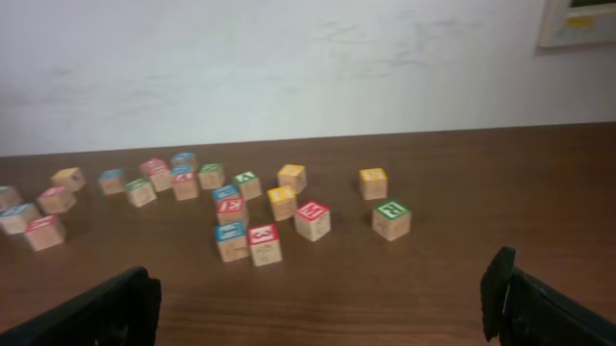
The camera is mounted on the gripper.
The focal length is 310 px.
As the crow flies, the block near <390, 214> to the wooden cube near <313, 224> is 8.6 centimeters.
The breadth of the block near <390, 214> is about 4.1 centimeters.
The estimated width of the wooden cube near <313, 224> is 4.1 centimeters.
